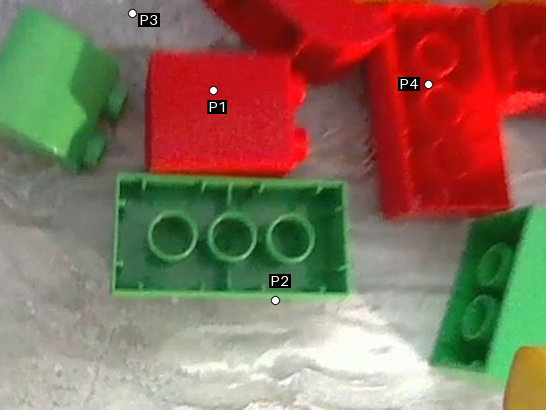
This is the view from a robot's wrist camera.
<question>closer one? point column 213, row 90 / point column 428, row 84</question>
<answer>It's point column 213, row 90.</answer>
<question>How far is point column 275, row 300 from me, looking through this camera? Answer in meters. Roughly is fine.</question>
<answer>It's roughly 0.20 m from the lens.</answer>
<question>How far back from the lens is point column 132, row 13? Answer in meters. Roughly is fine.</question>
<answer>About 0.20 m from the camera.</answer>
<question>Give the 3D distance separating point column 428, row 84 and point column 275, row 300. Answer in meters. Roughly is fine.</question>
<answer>0.08 m or so.</answer>
